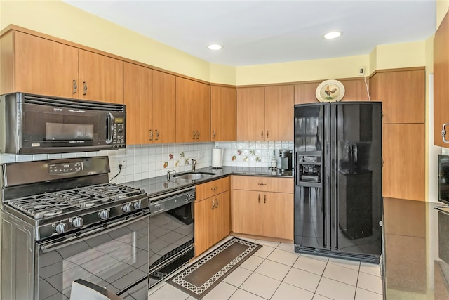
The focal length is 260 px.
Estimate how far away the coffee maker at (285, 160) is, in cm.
380.1
